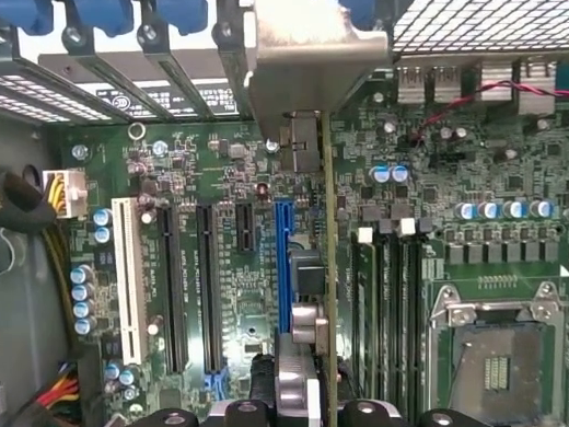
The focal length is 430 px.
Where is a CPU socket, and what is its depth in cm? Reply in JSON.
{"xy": [494, 369], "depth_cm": 23.8}
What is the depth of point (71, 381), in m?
0.209
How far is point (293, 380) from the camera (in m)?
0.116
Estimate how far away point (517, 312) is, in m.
0.234
